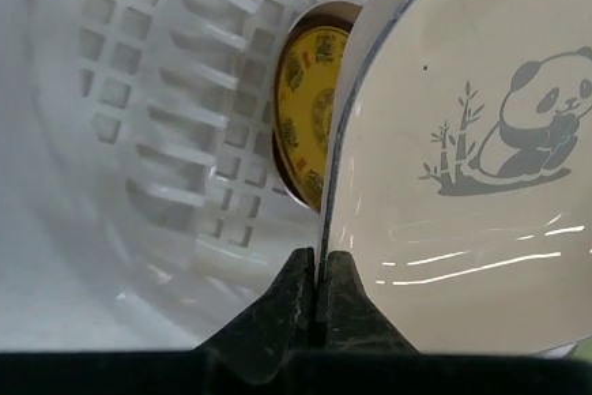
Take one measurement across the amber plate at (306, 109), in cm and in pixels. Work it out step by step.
Physical size ≈ 13.1 cm
Edge pixels: (288, 189), (325, 3)
Apparent size = √((325 − 288)² + (189 − 3)²) = 190 px
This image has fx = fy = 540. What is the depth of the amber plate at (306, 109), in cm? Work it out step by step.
Depth = focal length × physical size / apparent size = 540 × 13.1 / 190 = 37.2 cm
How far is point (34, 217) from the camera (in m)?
0.306
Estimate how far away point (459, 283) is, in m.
0.191
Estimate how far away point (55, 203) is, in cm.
31.1
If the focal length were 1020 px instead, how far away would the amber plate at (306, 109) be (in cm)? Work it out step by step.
Depth = focal length × physical size / apparent size = 1020 × 13.1 / 190 = 70.3 cm
